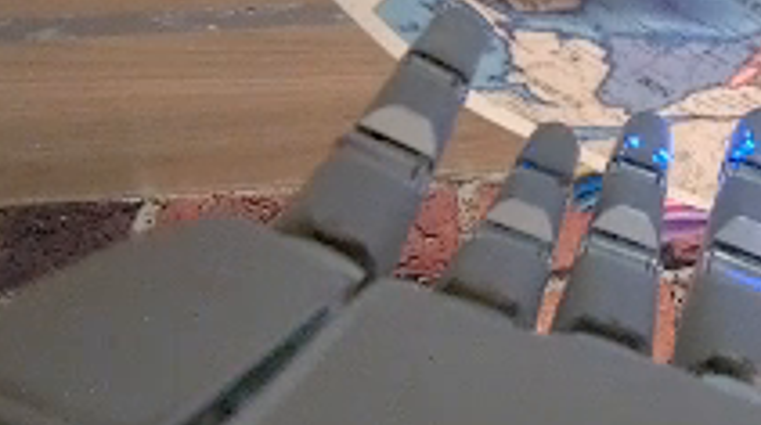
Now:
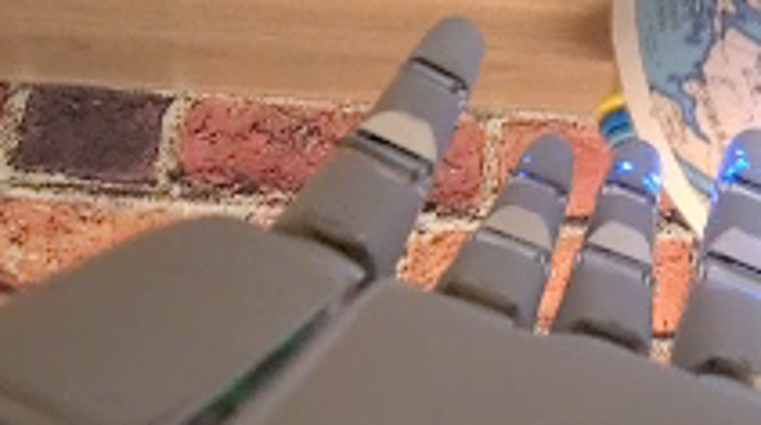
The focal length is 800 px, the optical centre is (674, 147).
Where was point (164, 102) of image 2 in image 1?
[132, 209]
